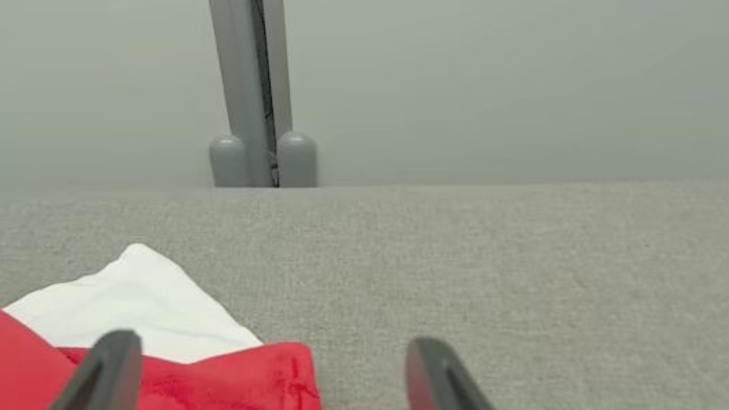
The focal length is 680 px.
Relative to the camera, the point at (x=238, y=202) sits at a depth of 40.1cm.
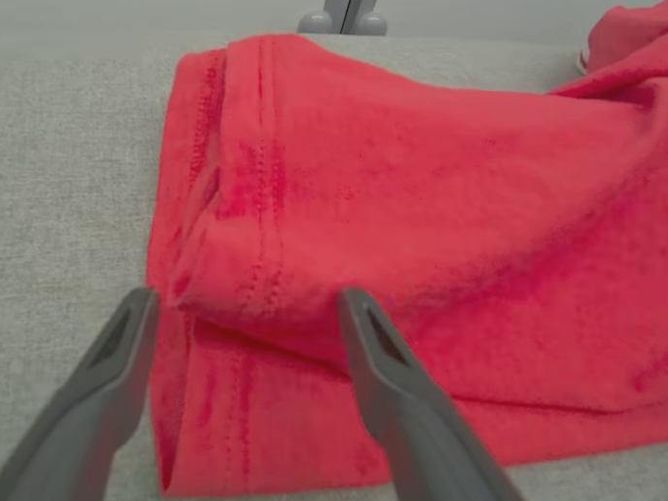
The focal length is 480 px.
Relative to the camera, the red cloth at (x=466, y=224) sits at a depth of 14.5cm.
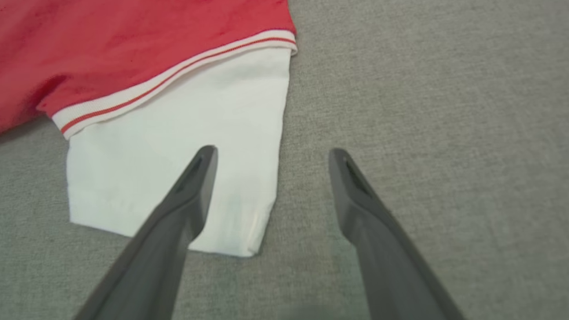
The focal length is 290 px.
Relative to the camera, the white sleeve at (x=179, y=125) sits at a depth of 15.8cm.
